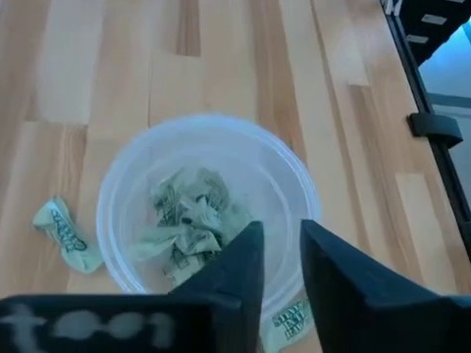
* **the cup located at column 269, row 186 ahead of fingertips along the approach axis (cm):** 7.7
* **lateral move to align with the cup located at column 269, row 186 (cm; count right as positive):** -0.3
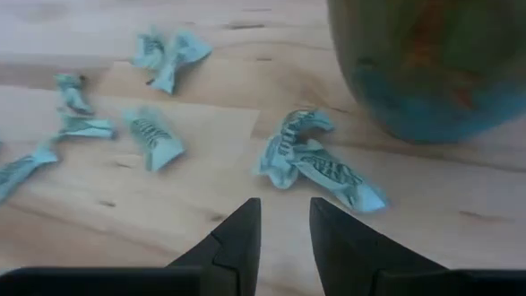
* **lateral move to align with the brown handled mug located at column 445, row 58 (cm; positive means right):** 5.0
